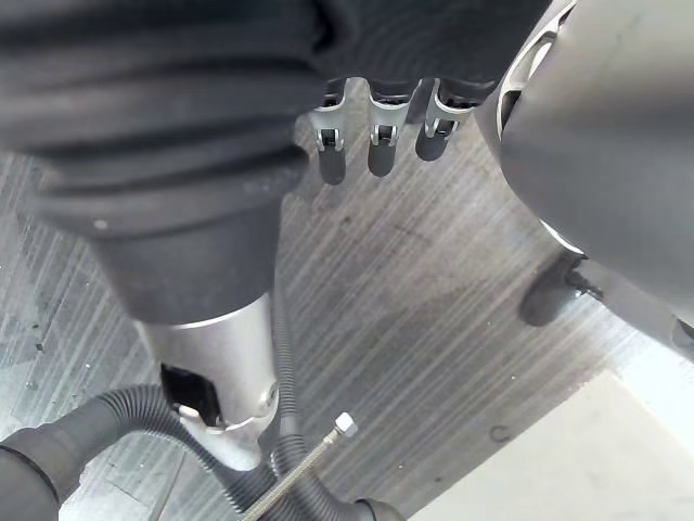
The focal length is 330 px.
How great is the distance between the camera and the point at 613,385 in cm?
63.6

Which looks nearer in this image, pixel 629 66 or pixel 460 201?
pixel 629 66

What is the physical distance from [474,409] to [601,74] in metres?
0.695

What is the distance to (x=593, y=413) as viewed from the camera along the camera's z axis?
24.43 inches

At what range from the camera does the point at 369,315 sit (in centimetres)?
68.0

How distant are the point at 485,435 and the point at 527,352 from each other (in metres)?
0.219

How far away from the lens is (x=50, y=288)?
0.783m

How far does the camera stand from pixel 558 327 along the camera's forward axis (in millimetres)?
631

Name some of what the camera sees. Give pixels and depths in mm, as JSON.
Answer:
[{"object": "grey striped floor", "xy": [422, 293], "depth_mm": 651}]

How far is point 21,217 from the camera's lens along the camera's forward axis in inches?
29.09

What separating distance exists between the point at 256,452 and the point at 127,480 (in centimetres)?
124.6

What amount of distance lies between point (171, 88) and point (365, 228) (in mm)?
593

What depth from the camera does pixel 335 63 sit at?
6.6 centimetres

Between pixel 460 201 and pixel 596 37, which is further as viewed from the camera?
pixel 460 201

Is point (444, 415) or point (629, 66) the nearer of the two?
point (629, 66)

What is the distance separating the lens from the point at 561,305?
0.617 meters

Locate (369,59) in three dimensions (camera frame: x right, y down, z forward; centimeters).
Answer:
(0.7, -4.5, 6.9)

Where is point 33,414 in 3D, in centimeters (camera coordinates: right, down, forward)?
(-87.1, 40.5, 92.1)
